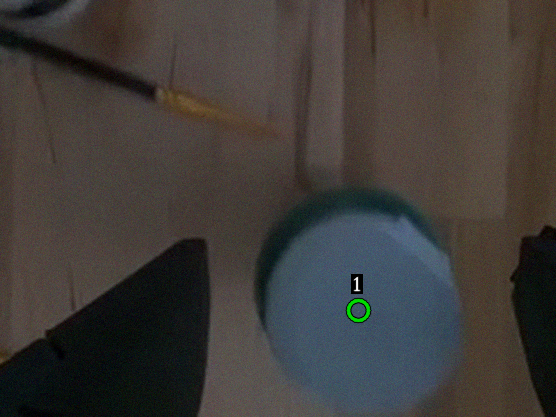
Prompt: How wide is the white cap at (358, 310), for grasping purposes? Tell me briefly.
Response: roughly 2.7cm

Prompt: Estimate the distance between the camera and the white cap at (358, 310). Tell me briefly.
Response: Its depth is about 10.1cm.

